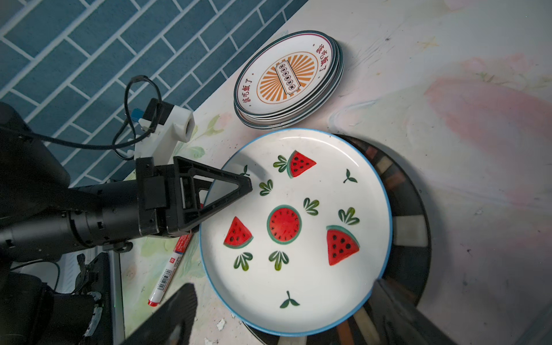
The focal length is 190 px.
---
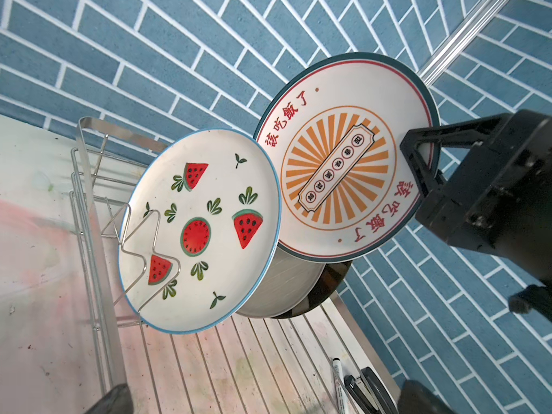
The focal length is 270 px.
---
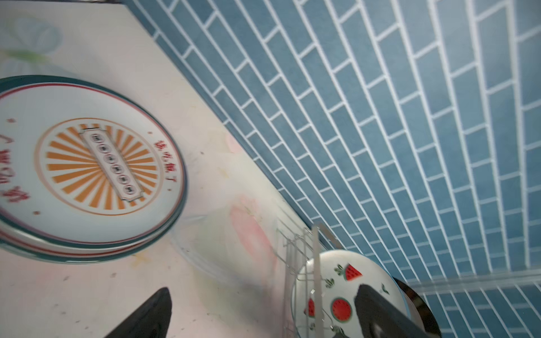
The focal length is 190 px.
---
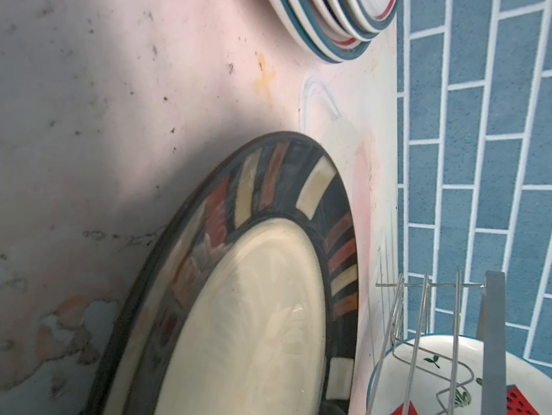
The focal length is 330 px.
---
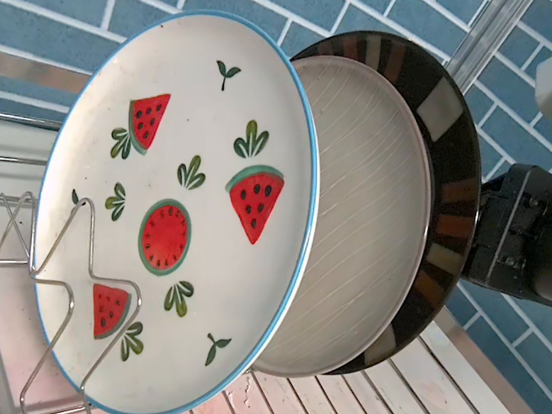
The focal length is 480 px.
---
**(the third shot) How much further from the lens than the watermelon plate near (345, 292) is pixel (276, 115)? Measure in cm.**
7.3 centimetres.

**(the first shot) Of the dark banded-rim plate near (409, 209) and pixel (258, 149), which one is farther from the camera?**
Pixel (258, 149).

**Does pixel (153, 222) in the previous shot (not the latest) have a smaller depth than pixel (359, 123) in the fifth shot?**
Yes.

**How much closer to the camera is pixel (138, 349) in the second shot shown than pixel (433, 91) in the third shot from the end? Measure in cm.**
10.2 centimetres.

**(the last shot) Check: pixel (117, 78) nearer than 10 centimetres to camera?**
No.

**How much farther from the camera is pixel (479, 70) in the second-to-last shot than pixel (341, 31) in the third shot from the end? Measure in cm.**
11.0 centimetres.

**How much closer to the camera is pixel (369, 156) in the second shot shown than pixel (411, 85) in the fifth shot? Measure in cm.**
4.4 centimetres.

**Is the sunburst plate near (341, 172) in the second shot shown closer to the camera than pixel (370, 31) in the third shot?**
Yes.

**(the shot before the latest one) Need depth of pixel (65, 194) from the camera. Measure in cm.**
7.5 centimetres.

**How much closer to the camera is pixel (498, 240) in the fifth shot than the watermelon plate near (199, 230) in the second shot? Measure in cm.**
3.8 centimetres.

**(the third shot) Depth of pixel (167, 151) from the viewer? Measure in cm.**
27.3 centimetres.

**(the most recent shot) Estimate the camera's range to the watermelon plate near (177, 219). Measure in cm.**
26.9 centimetres.

